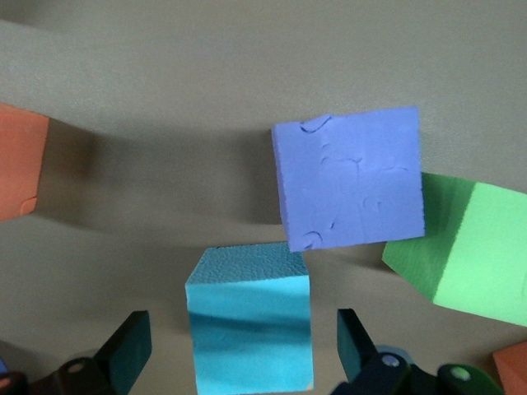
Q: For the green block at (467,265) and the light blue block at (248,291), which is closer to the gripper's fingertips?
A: The light blue block.
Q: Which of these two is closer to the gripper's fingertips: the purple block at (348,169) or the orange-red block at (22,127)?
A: The purple block.
